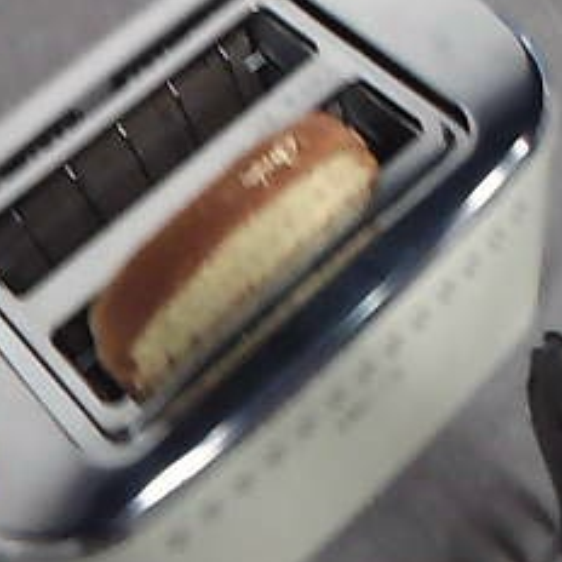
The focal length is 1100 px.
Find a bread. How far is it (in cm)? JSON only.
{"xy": [238, 248], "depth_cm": 32.0}
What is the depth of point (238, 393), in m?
0.336
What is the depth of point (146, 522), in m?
0.329
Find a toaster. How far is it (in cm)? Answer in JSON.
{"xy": [267, 538], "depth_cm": 41.2}
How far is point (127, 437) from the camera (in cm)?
33.5
